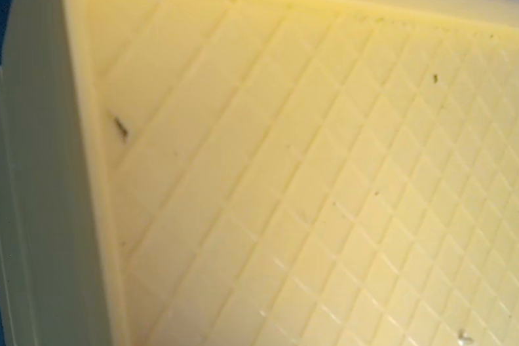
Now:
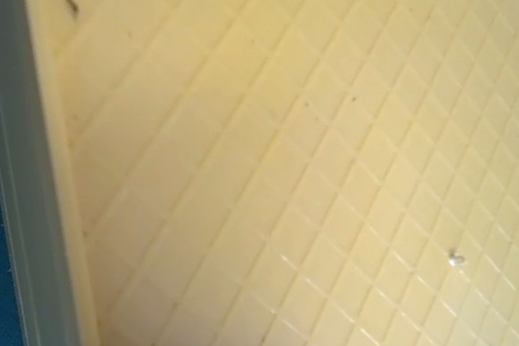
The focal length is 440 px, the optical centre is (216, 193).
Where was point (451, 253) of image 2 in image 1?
[460, 334]
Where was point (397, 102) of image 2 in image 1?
[408, 190]
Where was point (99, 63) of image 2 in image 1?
[138, 179]
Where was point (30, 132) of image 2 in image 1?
[63, 238]
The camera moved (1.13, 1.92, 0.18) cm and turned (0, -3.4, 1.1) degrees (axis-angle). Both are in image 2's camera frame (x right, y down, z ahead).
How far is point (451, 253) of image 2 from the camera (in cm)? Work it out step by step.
In image 1: (460, 334)
Lens distortion: small, but non-square pixels can throw off triangulation
Estimated depth ≈ 11.4 cm
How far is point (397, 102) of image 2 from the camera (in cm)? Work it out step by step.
In image 1: (408, 190)
Lens distortion: small, but non-square pixels can throw off triangulation
Estimated depth ≈ 10.8 cm
